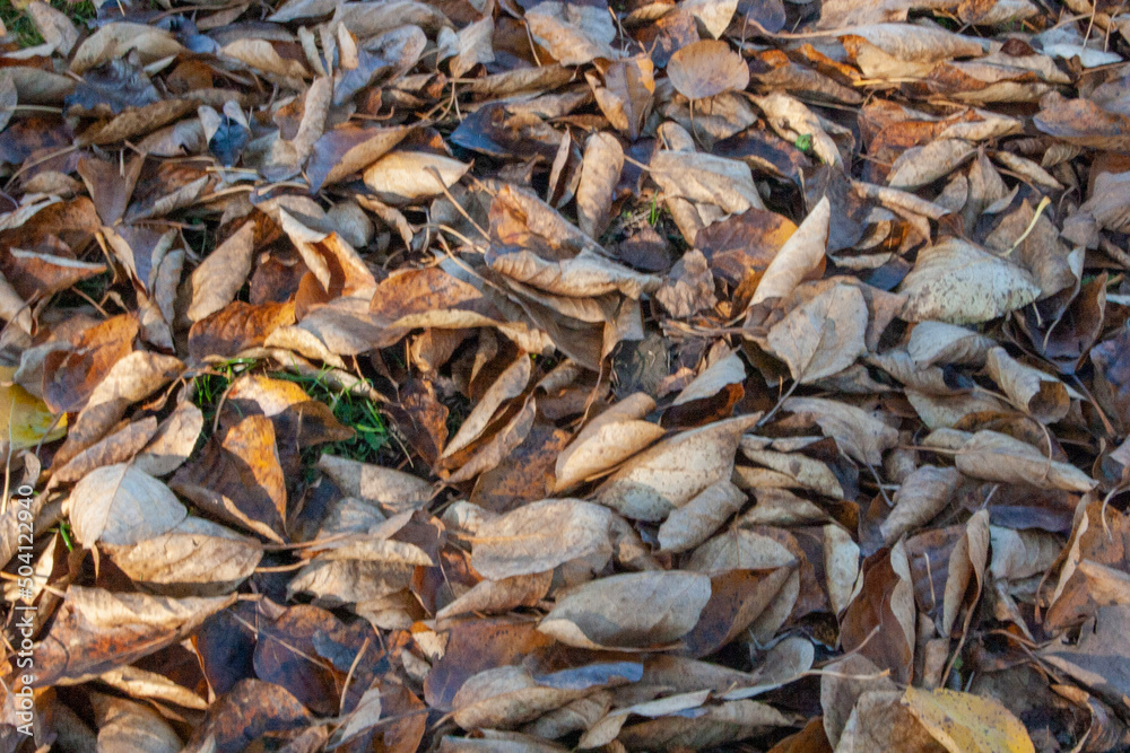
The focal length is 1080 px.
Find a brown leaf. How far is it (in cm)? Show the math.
Pixel: (114, 631)
Edge pixels: (35, 654), (234, 595)
Span in pixels = sqrt((234 - 35)^2 + (654 - 595)^2) = 208 px
True span ≈ 8.3 cm
Depth = focal length * true span / span in pixels = 1080 * 8.3 / 208 = 43.1 cm
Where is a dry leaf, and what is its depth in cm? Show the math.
Pixel: (628, 611)
Edge pixels: (538, 627), (710, 593)
Span in pixels = sqrt((710 - 538)^2 + (627 - 593)^2) = 175 px
True span ≈ 6.7 cm
Depth = focal length * true span / span in pixels = 1080 * 6.7 / 175 = 41.3 cm
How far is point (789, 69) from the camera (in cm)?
58.7
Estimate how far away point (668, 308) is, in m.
0.509
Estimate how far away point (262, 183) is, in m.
0.543
